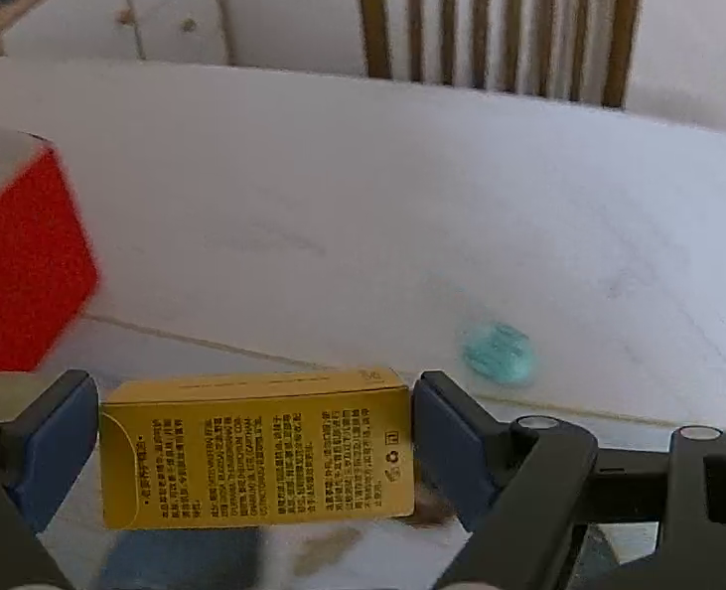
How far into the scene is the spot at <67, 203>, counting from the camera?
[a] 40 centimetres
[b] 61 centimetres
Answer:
[a]
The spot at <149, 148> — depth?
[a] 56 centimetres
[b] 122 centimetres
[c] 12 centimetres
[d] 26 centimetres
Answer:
[a]
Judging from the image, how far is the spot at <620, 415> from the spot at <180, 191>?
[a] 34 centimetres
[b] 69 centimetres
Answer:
[a]
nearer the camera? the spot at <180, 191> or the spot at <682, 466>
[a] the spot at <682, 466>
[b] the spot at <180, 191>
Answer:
[a]
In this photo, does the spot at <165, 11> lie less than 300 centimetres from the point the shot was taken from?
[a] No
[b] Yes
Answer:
[b]
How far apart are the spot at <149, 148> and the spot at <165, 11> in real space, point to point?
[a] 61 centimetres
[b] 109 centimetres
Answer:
[a]
